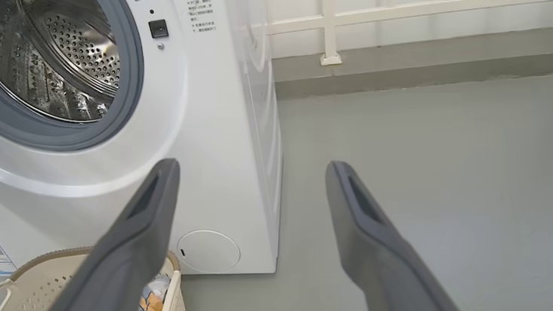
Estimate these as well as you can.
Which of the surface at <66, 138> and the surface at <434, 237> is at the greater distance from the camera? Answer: the surface at <434, 237>
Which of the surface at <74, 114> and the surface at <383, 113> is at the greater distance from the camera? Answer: the surface at <383, 113>
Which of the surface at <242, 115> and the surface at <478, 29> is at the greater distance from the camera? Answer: the surface at <478, 29>
